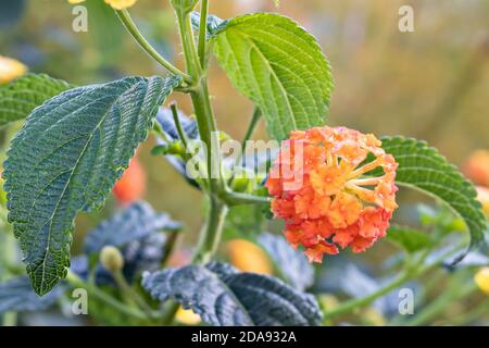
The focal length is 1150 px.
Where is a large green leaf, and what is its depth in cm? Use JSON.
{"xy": [74, 164], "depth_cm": 29.6}
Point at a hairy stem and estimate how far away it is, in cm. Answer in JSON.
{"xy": [148, 46], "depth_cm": 31.6}
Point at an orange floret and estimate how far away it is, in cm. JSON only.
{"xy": [333, 190], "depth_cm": 30.9}
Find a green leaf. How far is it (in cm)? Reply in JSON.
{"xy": [234, 296], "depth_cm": 35.3}
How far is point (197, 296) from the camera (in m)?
0.34
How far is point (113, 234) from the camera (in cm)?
43.6
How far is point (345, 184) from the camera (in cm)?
31.6
